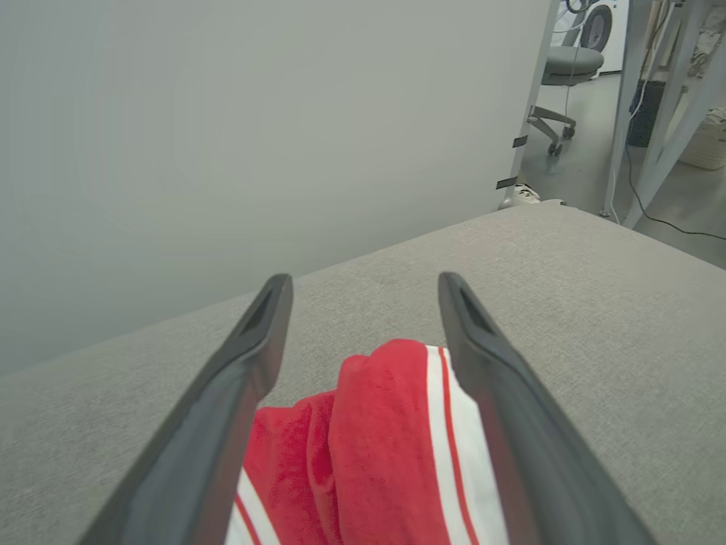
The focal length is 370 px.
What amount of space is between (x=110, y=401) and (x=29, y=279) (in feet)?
1.138

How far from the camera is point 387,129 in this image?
0.585 metres

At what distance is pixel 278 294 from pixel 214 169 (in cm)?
47.1

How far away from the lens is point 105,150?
429mm

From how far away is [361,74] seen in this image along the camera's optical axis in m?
0.518

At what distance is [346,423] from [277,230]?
0.424 metres

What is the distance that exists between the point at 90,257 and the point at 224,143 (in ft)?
0.806

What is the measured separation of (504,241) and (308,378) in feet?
1.099

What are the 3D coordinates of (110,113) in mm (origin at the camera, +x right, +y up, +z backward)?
(-299, 189, -410)

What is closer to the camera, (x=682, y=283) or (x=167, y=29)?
(x=167, y=29)

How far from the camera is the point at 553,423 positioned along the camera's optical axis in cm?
6.4

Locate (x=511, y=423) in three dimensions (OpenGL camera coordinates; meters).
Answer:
(0.026, -0.027, -0.066)

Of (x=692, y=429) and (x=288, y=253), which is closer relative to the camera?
(x=692, y=429)

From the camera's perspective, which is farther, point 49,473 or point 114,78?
point 114,78

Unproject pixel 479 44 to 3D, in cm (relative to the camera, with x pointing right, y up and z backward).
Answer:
(18.5, 36.4, -57.4)

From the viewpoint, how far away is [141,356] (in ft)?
0.998

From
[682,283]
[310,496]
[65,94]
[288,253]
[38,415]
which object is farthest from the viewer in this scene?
[288,253]

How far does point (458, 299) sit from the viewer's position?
9.5 cm

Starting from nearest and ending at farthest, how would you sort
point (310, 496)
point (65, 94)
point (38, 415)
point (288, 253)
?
point (310, 496)
point (38, 415)
point (65, 94)
point (288, 253)

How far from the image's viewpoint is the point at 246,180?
1.732 feet

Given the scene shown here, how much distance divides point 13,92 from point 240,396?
1.660 feet

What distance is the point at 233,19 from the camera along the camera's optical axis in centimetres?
41.4

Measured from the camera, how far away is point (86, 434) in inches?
9.47
